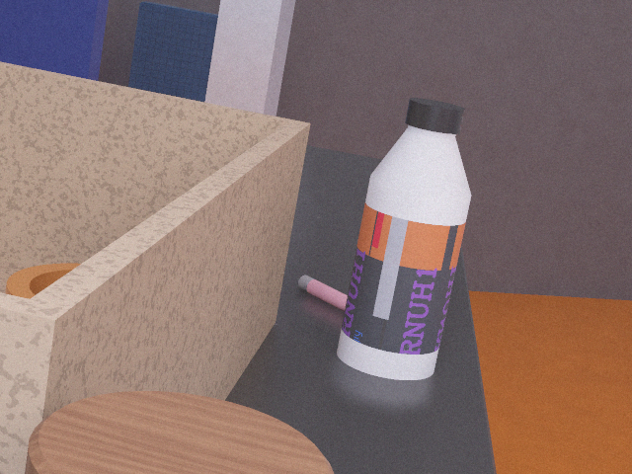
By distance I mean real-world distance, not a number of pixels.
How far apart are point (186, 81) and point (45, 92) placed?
2060 millimetres

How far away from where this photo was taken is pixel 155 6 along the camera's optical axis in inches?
105.61

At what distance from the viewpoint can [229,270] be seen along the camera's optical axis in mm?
507

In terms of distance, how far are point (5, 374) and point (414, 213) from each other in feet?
1.17

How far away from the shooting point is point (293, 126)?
0.65 m

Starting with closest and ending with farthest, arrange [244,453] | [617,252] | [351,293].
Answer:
1. [244,453]
2. [351,293]
3. [617,252]

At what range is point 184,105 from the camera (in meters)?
0.67

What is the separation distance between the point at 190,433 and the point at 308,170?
36.23 inches

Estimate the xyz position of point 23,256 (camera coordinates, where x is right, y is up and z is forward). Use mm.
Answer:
(-174, -11, 701)

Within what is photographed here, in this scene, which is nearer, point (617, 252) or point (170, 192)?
point (170, 192)

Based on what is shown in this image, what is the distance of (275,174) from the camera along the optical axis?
1.896 feet

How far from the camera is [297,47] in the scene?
9.902ft

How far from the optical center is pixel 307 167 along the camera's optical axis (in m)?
1.20

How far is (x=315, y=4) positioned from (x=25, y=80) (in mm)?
2383

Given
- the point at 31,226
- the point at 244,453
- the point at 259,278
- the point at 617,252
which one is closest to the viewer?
the point at 244,453

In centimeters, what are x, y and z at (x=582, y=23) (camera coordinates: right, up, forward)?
(74.3, 59.7, 330.3)

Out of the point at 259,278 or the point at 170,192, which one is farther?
the point at 170,192

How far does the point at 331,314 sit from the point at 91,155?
6.92 inches

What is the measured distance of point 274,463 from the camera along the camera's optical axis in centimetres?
26.5

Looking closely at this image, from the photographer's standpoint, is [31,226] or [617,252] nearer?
[31,226]

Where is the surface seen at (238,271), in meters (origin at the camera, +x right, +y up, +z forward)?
(-0.035, -0.015, 0.530)

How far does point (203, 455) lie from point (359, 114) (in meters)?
2.90

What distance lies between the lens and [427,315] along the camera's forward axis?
634 mm
